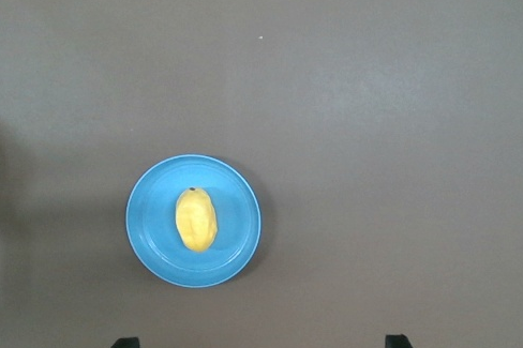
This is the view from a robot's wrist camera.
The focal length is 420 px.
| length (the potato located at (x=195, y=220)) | 3.5 inches |
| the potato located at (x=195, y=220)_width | 2.2 inches |
